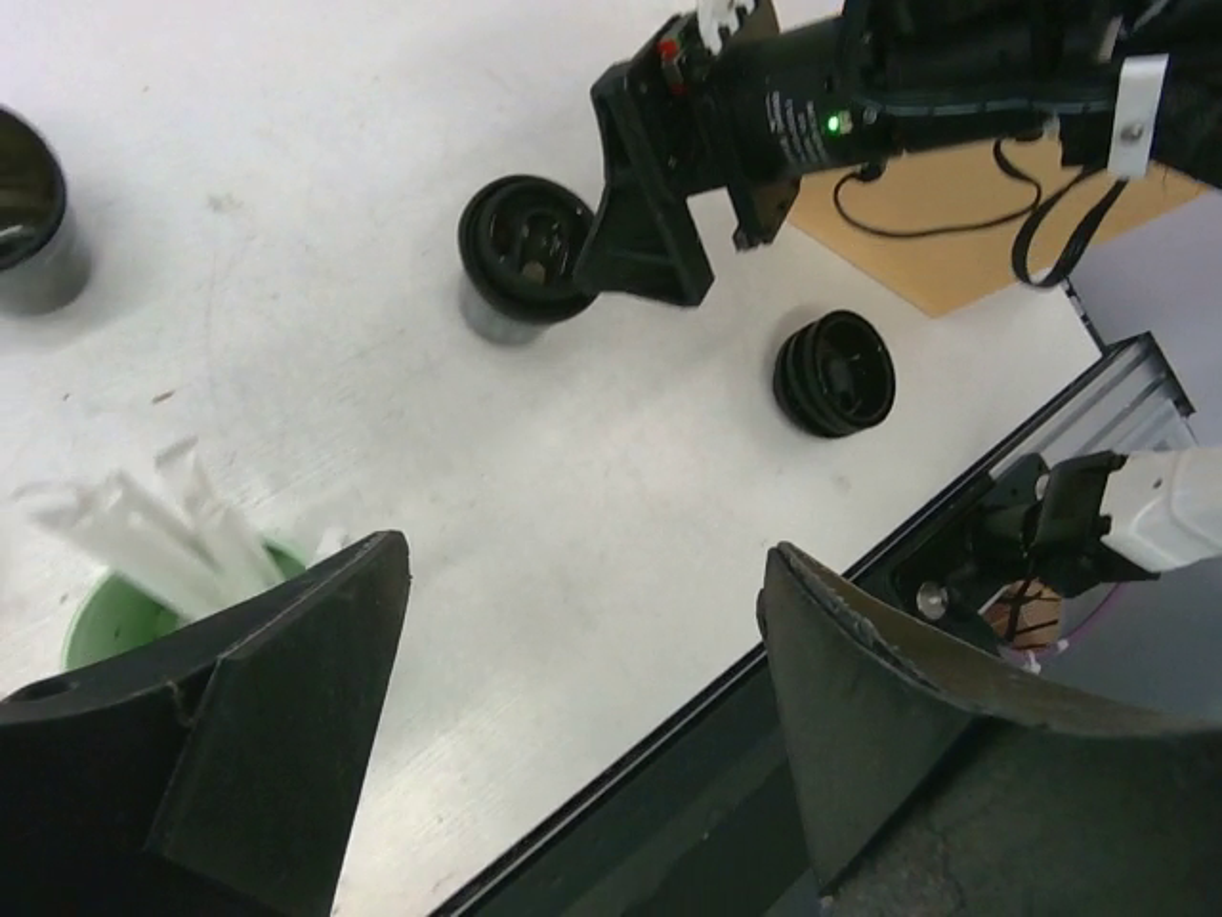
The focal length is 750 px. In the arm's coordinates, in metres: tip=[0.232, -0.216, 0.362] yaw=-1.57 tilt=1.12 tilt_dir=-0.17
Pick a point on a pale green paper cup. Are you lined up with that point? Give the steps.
Pale green paper cup: pixel (117, 619)
Going straight down, the gripper lands at: (413, 598)
Gap right in the picture ≈ -0.136 m
Gap up in the picture ≈ -0.016 m
Picture right, in the arm's axes = (cos(yaw), sin(yaw)) = (cos(-1.57), sin(-1.57)) = (0.001, -1.000)
Picture up, in the arm's axes = (-sin(yaw), cos(yaw)) = (1.000, 0.001)
Move = gap right × picture right + gap up × picture up = -0.136 × (0.001, -1.000) + (-0.016) × (1.000, 0.001) = (-0.016, 0.136) m
New position = tip + move = (0.232, -0.216) + (-0.016, 0.136) = (0.216, -0.080) m
Distance to move = √((-0.016)² + 0.136²) = 0.137 m
Lined up (within 0.02 m)? 0.137 ≥ 0.02, so no
